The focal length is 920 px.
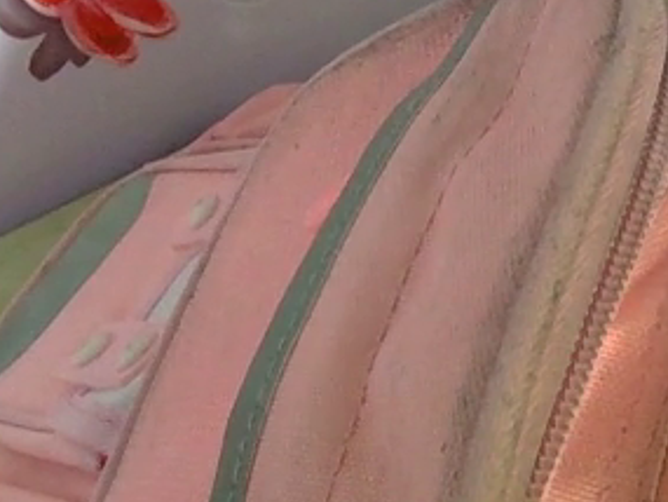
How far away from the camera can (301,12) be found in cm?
50.0

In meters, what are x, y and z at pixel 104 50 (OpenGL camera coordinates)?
(-0.109, 0.096, -0.463)

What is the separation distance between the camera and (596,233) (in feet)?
0.342

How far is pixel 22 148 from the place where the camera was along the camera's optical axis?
0.480 metres

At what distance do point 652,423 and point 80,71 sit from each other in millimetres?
400

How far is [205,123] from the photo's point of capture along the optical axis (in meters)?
0.521

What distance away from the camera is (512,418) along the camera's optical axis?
9.4 centimetres

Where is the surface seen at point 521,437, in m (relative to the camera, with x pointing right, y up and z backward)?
(0.019, -0.019, -0.093)

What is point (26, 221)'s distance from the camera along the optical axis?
1.668 ft

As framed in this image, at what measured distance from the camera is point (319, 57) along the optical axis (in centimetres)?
52.7

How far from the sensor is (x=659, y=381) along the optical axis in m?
0.117

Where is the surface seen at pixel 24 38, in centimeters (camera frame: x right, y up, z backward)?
(-13.8, 9.6, -44.1)

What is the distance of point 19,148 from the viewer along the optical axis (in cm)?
48.0
